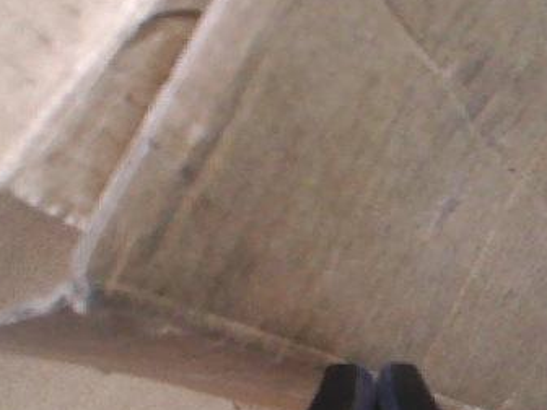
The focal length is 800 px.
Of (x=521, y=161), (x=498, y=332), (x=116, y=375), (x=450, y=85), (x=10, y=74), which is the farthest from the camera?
(x=116, y=375)

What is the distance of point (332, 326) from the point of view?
0.421 ft

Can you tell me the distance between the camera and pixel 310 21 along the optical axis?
9.5 centimetres

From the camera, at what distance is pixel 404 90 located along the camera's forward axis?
0.112 metres

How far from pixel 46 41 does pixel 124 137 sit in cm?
1.3

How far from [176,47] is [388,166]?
0.135 ft

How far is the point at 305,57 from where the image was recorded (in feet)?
0.318

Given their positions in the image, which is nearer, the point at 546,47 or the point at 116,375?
the point at 546,47

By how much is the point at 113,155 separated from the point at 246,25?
0.81 inches

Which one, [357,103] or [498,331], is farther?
[498,331]

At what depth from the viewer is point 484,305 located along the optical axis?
0.163 meters

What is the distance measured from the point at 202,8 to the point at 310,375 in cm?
7.1

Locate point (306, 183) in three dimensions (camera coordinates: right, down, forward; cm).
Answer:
(0.4, -0.3, 10.8)

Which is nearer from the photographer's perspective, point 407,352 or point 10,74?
point 10,74

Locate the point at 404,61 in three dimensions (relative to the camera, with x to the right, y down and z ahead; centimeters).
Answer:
(1.8, -2.0, 10.9)

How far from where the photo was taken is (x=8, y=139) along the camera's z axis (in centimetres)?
8.9

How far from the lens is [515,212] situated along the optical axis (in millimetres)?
153

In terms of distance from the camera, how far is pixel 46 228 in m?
0.367

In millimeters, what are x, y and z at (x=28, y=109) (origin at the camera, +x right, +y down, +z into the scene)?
(-26, -10, 89)

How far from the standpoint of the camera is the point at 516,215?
15.4cm

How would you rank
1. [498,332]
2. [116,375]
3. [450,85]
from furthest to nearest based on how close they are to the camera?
[116,375]
[498,332]
[450,85]

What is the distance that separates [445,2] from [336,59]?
0.020 metres
